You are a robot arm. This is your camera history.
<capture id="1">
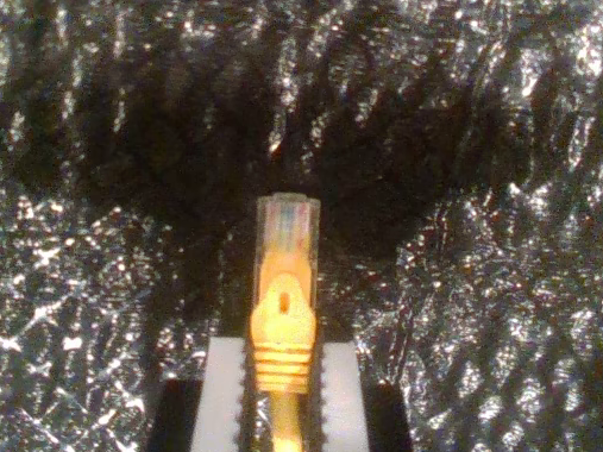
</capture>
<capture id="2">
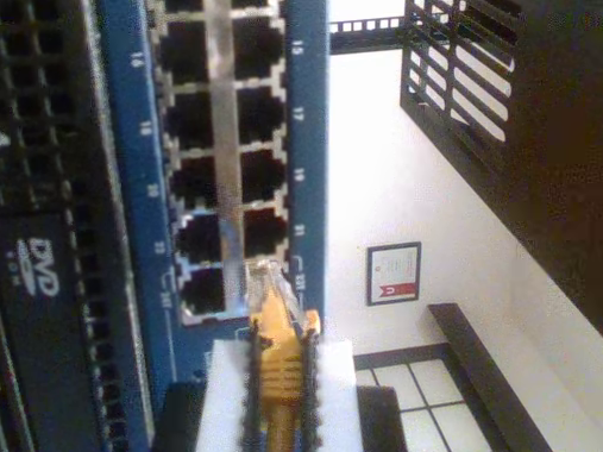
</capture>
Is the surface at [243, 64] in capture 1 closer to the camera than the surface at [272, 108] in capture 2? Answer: yes
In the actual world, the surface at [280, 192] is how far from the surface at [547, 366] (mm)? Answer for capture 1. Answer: 70 millimetres
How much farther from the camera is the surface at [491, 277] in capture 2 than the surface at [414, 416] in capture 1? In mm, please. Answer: 4436 millimetres
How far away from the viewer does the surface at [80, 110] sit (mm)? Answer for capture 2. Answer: 128 millimetres
